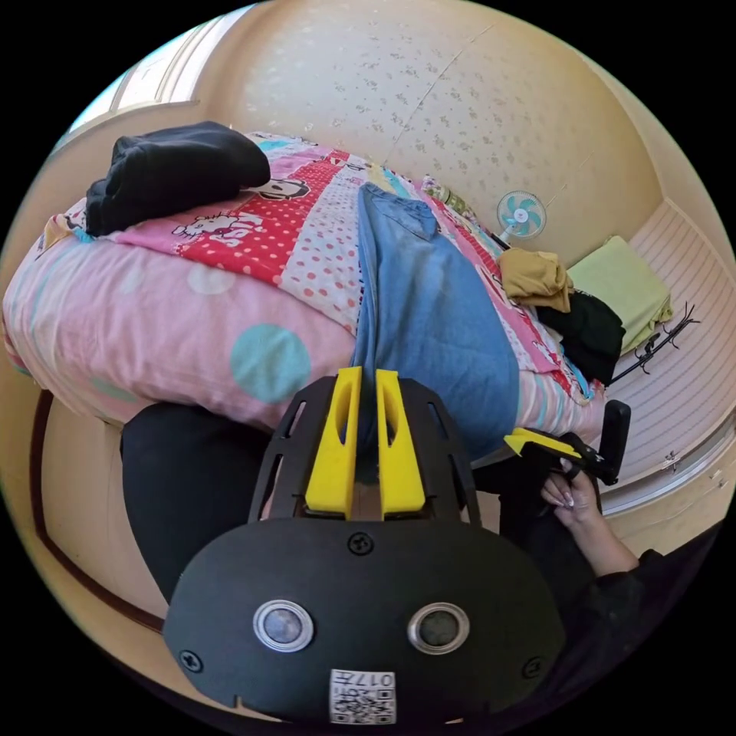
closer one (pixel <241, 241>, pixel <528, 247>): pixel <241, 241>
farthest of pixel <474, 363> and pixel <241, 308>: pixel <474, 363>
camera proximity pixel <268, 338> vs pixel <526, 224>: pixel <268, 338>
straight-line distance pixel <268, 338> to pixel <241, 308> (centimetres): 4.3
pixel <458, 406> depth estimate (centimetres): 26.4
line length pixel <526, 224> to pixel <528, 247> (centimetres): 28.3
